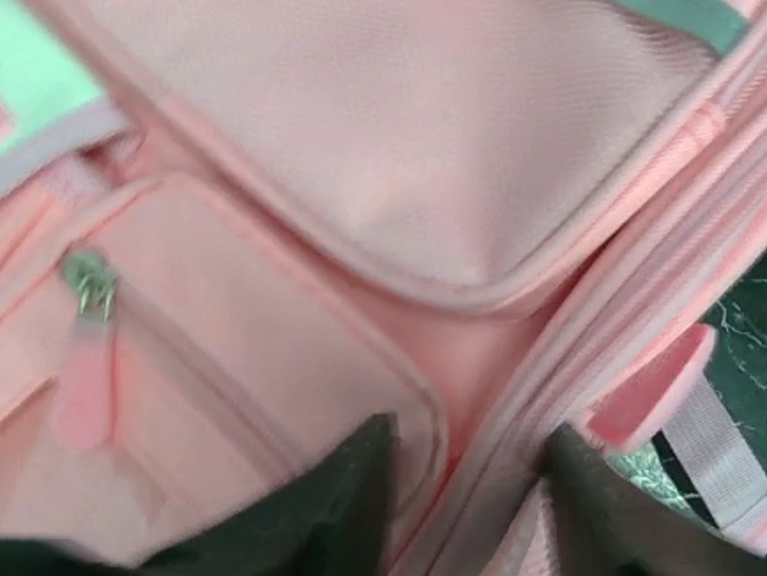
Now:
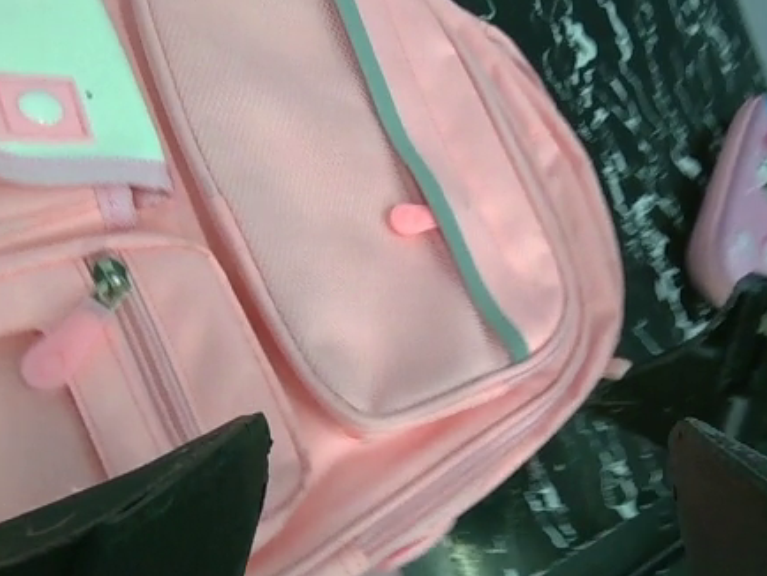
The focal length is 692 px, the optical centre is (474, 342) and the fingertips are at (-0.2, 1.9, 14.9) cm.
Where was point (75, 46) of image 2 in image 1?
out of view
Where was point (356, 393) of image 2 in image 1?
[454, 261]
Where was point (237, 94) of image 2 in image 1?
out of view
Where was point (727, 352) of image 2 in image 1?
out of view
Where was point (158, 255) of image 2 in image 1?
[127, 217]
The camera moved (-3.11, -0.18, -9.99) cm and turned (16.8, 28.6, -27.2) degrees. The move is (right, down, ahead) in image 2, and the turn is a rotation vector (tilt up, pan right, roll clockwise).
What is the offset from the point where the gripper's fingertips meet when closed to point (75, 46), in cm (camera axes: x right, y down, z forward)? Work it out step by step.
In image 1: out of view, so can't triangulate
Depth by eye: about 23.3 cm
Right of the camera: about -13.7 cm
Down from the camera: about -10.1 cm
Offset = (right, down, depth) - fingertips = (-13.7, -10.1, 23.3) - (-0.2, 1.9, 14.9) = (-13.5, -12.0, 8.4) cm
Between the fingers? no
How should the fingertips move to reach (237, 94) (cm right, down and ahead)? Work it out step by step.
In image 1: out of view, so can't triangulate
Depth by eye: about 25.9 cm
Right of the camera = (x - centre x) * depth / focal length = (237 - 474) * 25.9 / 692 = -8.9 cm
Down from the camera = (y - centre y) * depth / focal length = (94 - 342) * 25.9 / 692 = -9.3 cm
Offset = (right, down, depth) - fingertips = (-8.9, -9.3, 25.9) - (-0.2, 1.9, 14.9) = (-8.7, -11.2, 11.0) cm
Between the fingers? no
